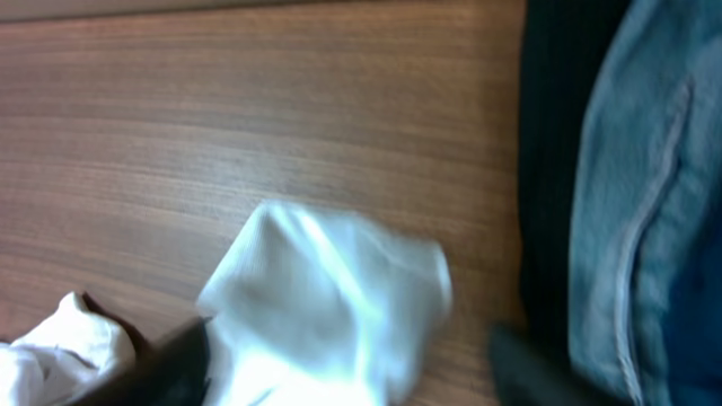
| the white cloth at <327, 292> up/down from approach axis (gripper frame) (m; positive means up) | -0.08 |
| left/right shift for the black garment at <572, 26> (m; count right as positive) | 0.10 |
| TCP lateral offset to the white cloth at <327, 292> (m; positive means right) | -0.02 |
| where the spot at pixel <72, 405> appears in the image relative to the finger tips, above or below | below |
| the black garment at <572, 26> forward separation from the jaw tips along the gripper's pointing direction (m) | 0.12 |
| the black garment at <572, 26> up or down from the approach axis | up |
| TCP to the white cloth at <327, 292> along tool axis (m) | 0.12 |
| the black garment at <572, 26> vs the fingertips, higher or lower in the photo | higher |
